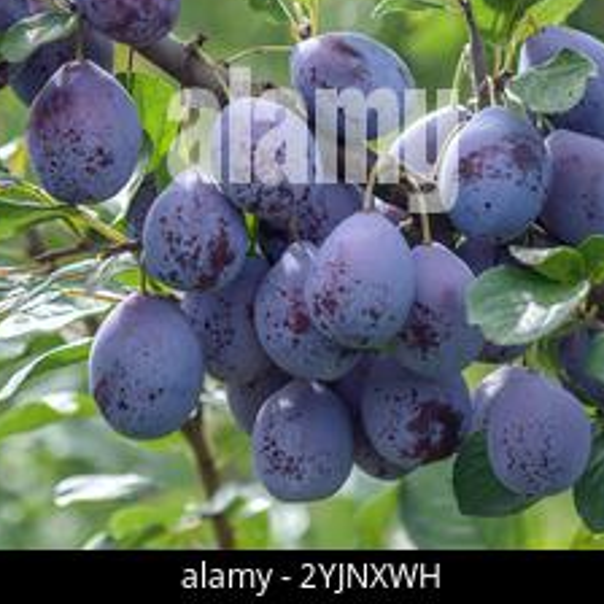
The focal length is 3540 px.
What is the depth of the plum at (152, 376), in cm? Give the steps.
Edges: (145, 293), (145, 440)
Real span ~ 4.2 cm
Span in pixels = 440 - 293 = 147 px
Depth = focal length * real span / span in pixels = 3540 * 4.2 / 147 = 101.1 cm
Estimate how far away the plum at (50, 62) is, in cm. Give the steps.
Edges: (9, 86), (113, 44)
Real span ~ 3.2 cm
Span in pixels = sqrt((113 - 9)**2 + (86 - 44)**2) = 112 px
Depth = focal length * real span / span in pixels = 3540 * 3.2 / 112 = 101.1 cm
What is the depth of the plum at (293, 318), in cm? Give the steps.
Edges: (284, 252), (337, 379)
Real span ~ 3.9 cm
Span in pixels = sqrt((337 - 284)**2 + (379 - 252)**2) = 138 px
Depth = focal length * real span / span in pixels = 3540 * 3.9 / 138 = 100.0 cm
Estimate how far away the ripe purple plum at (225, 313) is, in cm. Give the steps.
Edges: (249, 256), (249, 383)
Real span ~ 3.7 cm
Span in pixels = 383 - 256 = 127 px
Depth = focal length * real span / span in pixels = 3540 * 3.7 / 127 = 103.1 cm
